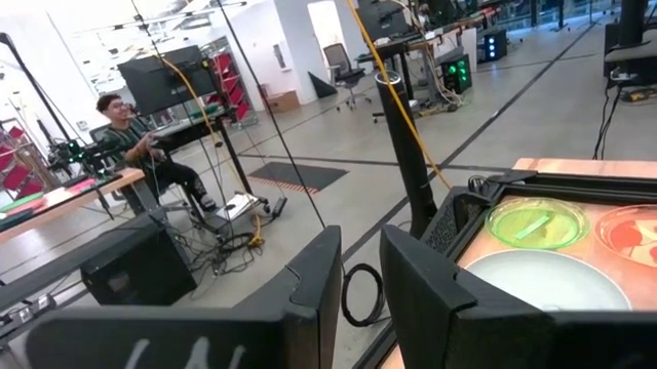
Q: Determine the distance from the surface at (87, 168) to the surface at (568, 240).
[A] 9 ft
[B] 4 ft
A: A
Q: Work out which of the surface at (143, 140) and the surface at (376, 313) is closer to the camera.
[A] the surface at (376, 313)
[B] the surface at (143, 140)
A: A
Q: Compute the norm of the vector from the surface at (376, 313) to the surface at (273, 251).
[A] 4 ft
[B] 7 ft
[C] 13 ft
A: A
